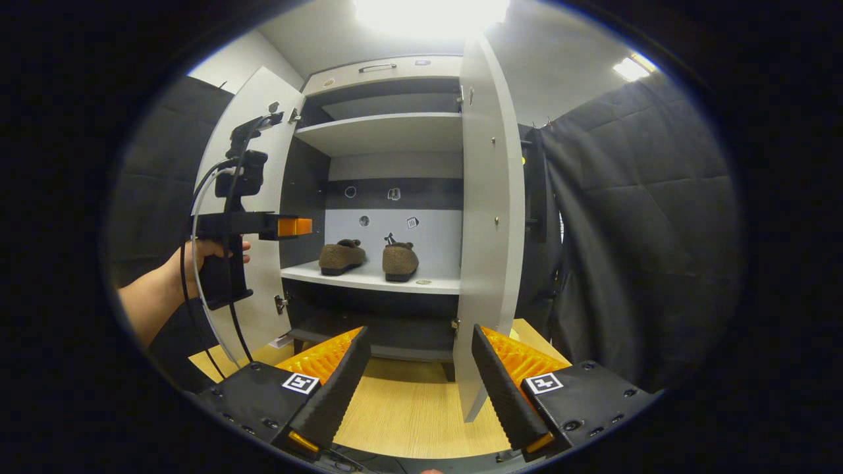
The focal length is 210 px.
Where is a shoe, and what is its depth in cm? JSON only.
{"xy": [399, 255], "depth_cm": 46.3}
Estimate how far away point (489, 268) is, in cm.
21.8
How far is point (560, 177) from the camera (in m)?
0.950
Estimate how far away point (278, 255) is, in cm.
44.5
